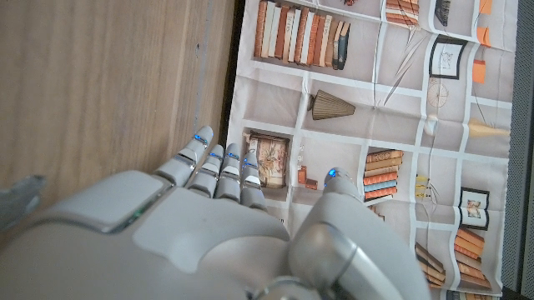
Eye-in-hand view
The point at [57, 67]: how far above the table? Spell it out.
zero centimetres
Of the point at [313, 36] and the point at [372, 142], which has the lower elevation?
the point at [313, 36]
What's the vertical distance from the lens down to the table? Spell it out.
nine centimetres
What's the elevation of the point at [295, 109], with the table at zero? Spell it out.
nineteen centimetres
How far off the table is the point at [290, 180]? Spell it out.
twenty-one centimetres
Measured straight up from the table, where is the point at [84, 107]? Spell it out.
zero centimetres
